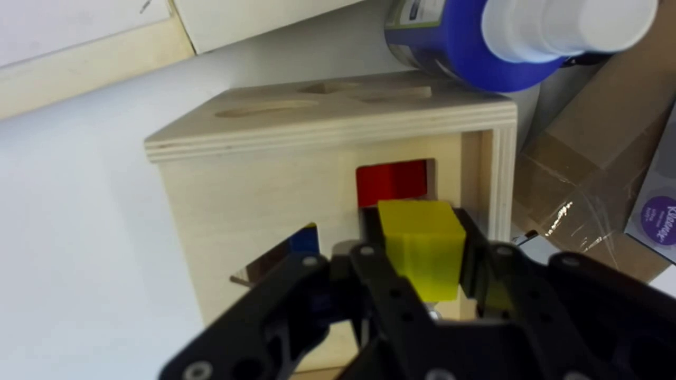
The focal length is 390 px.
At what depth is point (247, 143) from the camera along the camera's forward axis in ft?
0.474

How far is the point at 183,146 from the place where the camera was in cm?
14.3

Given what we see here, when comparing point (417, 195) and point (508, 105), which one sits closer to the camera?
point (508, 105)

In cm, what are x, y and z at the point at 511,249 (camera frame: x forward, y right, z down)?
(12.7, 5.6, 1.9)

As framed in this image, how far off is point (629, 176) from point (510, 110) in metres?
0.172

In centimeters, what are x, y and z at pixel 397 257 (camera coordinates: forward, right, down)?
(14.2, 2.1, 2.4)

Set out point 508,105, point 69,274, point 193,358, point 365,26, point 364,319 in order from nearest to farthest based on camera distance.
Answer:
point 193,358 → point 364,319 → point 508,105 → point 365,26 → point 69,274

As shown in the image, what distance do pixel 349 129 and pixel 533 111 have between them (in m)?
0.206

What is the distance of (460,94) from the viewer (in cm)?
16.6

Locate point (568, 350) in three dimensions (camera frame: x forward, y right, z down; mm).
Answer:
(76, 45, 31)

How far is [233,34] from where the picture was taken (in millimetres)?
218

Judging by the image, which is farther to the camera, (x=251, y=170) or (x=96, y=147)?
(x=96, y=147)

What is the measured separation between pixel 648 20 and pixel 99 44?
9.55 inches

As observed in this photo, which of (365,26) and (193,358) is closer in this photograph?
(193,358)

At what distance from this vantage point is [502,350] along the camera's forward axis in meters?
0.087

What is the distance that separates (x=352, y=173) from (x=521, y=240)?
7.02 inches

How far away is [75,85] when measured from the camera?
219mm

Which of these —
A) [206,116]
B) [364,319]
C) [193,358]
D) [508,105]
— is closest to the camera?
[193,358]

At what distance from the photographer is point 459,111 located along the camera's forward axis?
145mm

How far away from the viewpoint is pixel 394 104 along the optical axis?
160 millimetres

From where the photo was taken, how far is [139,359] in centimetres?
35.3

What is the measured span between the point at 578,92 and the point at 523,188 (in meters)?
0.086

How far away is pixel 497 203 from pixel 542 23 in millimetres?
76
